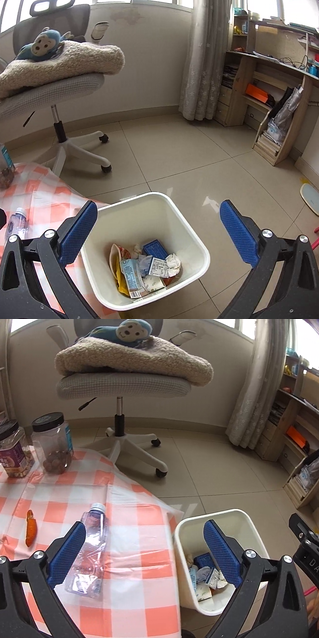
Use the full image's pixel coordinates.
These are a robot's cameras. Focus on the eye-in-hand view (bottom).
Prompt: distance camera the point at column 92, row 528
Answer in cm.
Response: Roughly 23.0 centimetres from the viewpoint.

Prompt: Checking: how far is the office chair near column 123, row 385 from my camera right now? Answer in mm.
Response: 360 millimetres or so.

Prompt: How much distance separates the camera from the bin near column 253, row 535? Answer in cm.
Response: Somewhere near 32.2 centimetres.

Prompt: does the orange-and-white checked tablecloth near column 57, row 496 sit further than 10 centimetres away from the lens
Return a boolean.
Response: true

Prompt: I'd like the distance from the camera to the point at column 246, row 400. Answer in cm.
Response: 94.4 centimetres from the camera.

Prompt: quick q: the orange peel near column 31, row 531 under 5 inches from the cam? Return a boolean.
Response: false

